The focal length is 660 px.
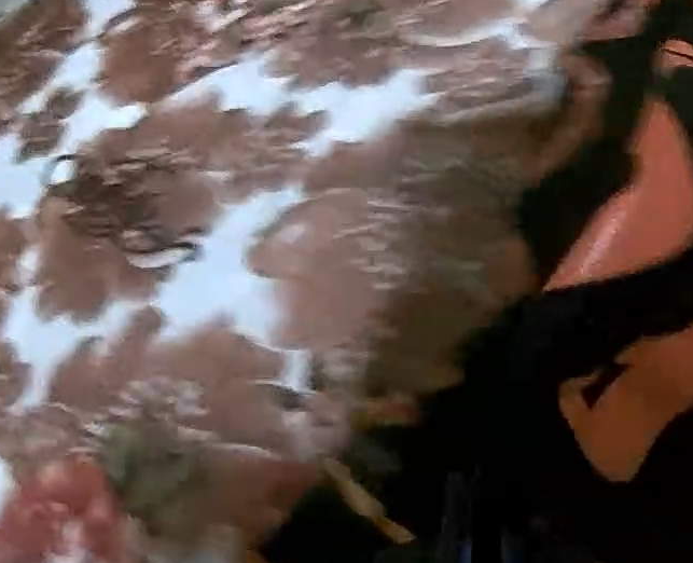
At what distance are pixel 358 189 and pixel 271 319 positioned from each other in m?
0.096

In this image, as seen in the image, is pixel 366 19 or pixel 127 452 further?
pixel 366 19

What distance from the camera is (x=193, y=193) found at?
18.37 inches

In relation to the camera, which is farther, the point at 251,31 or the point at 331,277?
the point at 251,31

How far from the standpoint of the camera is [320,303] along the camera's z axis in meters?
0.371

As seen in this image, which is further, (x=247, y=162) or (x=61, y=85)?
(x=61, y=85)

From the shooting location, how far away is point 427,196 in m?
0.383

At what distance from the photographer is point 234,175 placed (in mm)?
458

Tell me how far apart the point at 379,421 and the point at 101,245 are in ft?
0.897

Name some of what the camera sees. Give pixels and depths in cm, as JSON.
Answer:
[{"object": "floral blanket", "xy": [149, 180], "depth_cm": 49.7}]

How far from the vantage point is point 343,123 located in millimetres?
443

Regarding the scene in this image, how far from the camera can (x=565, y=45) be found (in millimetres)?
415

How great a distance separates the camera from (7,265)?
0.509 metres

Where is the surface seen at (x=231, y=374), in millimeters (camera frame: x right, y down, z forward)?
(-66, 51, 368)

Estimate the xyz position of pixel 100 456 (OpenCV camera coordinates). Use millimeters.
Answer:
(-152, 101, 373)

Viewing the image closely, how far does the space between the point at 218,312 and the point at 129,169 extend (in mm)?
186

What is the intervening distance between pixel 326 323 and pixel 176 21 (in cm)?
38.1

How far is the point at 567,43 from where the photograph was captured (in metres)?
0.416
